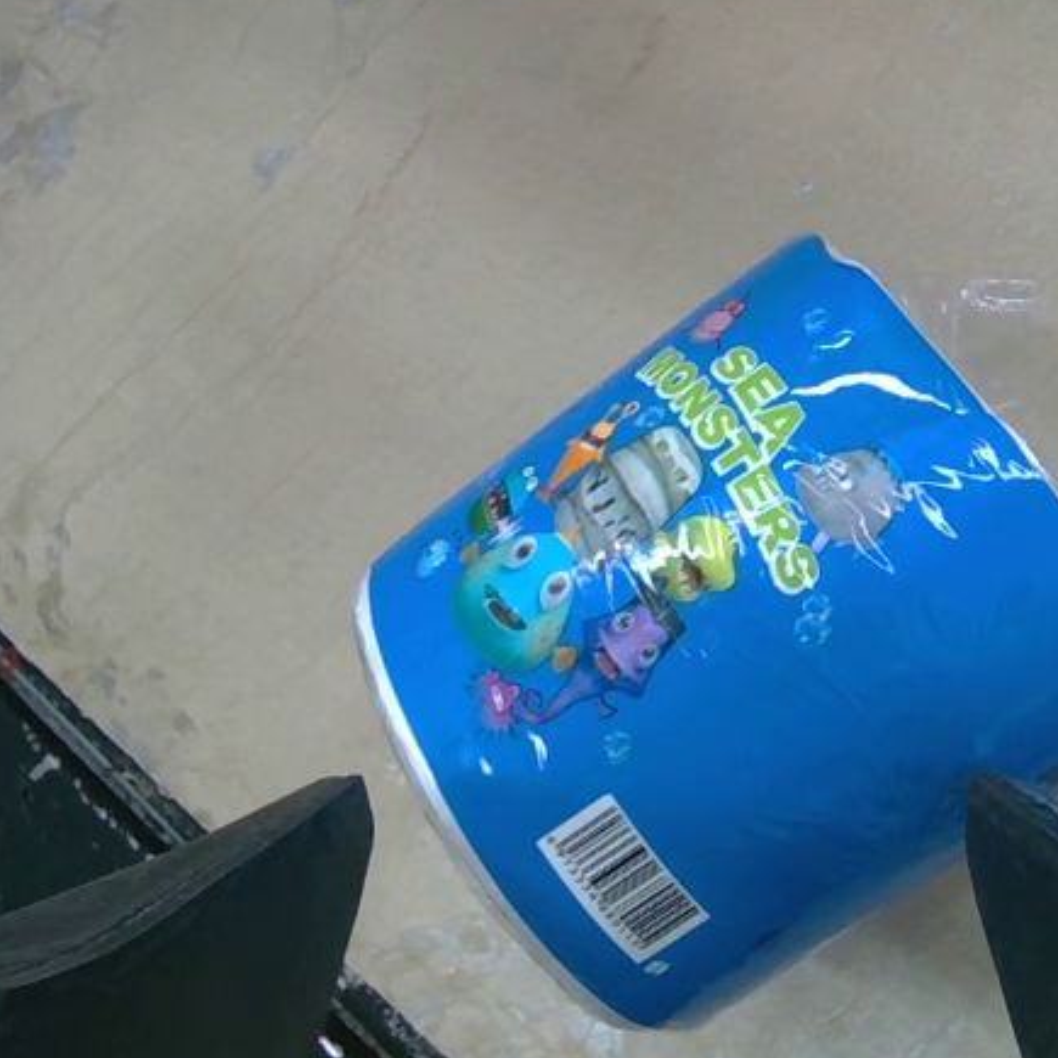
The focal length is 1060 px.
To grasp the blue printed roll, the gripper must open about 10.0 centimeters.
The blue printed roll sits 15.0 centimeters from the camera.
